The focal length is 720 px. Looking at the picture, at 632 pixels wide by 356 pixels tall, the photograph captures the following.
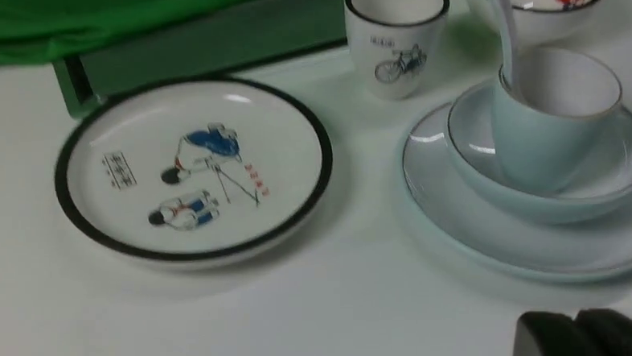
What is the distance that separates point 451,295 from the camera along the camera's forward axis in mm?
439

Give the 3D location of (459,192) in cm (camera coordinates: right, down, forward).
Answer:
(9.6, 1.0, 49.0)

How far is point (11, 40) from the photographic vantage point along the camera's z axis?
0.613m

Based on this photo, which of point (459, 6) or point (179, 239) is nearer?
point (179, 239)

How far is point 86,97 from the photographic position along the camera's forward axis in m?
0.574

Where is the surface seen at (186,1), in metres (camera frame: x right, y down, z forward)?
(-0.117, -0.159, 0.651)

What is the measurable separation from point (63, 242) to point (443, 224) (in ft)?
0.804

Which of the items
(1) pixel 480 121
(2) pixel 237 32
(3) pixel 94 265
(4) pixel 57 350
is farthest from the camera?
(2) pixel 237 32

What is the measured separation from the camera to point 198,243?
458 mm

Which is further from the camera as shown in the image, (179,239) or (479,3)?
(479,3)

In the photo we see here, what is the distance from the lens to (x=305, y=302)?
43.3cm

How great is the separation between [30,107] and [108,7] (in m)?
0.125

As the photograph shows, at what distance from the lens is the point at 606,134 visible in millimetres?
485

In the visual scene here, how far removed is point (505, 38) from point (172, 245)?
0.244 m

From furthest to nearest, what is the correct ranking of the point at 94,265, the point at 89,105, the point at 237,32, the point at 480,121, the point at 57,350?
the point at 237,32 > the point at 89,105 > the point at 480,121 > the point at 94,265 > the point at 57,350

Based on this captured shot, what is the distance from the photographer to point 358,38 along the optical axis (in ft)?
1.760

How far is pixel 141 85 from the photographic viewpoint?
0.586 meters

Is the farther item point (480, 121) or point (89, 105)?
point (89, 105)

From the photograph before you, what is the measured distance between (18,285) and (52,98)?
0.192 metres

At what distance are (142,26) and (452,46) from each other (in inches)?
10.72

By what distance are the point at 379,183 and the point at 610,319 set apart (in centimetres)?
40.1

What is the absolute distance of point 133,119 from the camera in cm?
54.0

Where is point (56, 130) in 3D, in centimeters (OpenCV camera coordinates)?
(-19.9, -3.7, 55.1)
